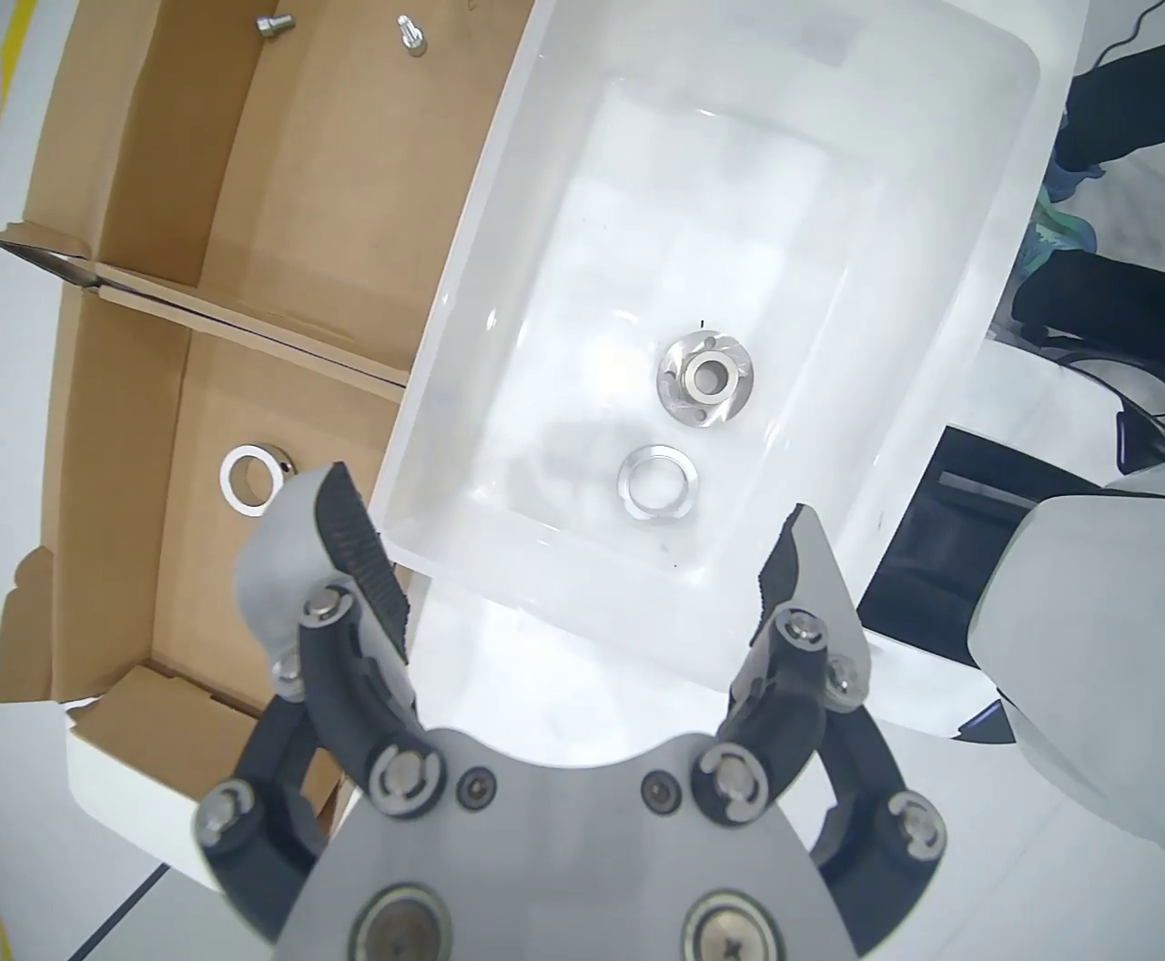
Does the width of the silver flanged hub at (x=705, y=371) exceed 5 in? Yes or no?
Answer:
No
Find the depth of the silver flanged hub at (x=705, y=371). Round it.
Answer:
10 in
